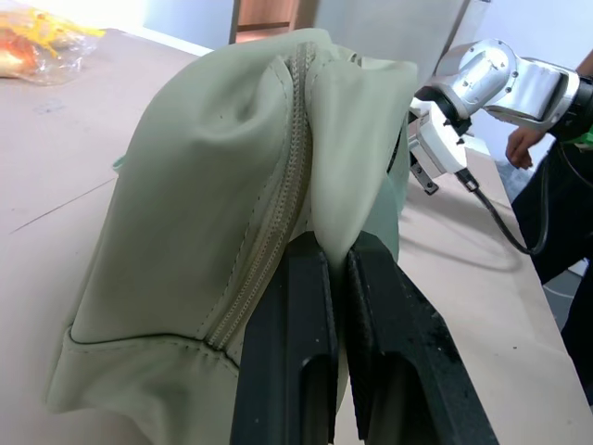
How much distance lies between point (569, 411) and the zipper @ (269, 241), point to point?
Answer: About 25.0 cm
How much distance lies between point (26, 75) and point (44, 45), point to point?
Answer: About 4.4 cm
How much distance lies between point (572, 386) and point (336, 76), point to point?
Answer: About 27.6 cm
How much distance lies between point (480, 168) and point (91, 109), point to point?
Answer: About 57.6 cm
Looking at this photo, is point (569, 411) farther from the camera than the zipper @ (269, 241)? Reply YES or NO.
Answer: YES
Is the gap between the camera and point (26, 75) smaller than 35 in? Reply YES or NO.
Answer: YES
